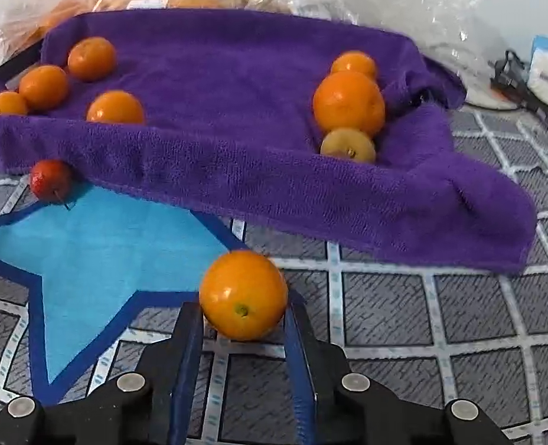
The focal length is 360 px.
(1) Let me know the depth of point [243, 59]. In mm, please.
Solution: The depth is 275 millimetres.
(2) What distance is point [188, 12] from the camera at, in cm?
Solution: 28.5 centimetres from the camera.
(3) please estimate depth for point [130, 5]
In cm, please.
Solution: 32.2 centimetres, roughly.
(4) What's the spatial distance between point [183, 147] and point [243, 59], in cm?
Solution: The distance is about 16.4 centimetres.
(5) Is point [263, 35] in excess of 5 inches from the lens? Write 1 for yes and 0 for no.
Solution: 1
